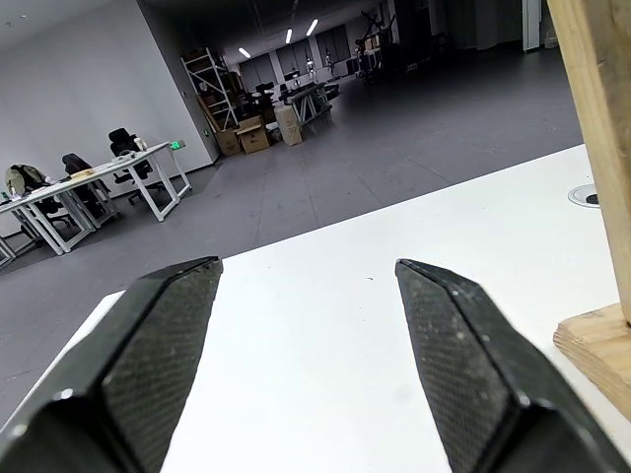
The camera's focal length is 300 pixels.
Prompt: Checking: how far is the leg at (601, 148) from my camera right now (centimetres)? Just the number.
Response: 14.0

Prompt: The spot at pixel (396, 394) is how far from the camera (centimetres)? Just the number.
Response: 21.8

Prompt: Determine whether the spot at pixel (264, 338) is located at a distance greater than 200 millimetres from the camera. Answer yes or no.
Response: Yes

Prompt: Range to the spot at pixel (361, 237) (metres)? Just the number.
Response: 0.413

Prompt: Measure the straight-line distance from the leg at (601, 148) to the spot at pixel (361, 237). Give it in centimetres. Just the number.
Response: 28.4

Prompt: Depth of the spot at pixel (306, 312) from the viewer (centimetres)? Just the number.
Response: 32.1

